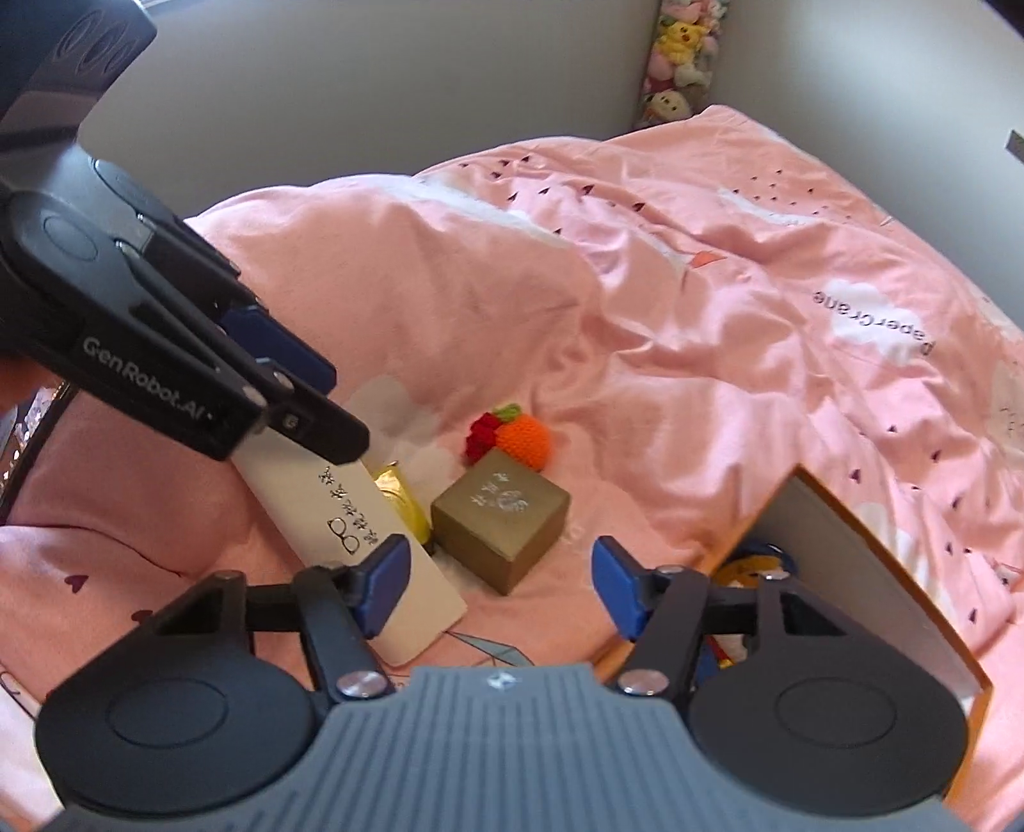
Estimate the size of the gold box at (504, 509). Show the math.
Physical size ≈ 6.9 cm
Endpoints: (459, 562), (536, 473)
Size in the image = √((536 − 459)² + (562 − 473)²) = 118 px
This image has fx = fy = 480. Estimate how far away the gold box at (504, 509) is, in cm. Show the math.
Depth = focal length × physical size ÷ size in the image = 480 × 6.9 ÷ 118 = 28.1 cm
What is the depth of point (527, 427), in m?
0.31
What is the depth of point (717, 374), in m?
0.37
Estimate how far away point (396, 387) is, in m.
0.29
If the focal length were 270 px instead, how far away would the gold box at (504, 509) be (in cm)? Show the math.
Depth = focal length × physical size ÷ size in the image = 270 × 6.9 ÷ 118 = 15.8 cm
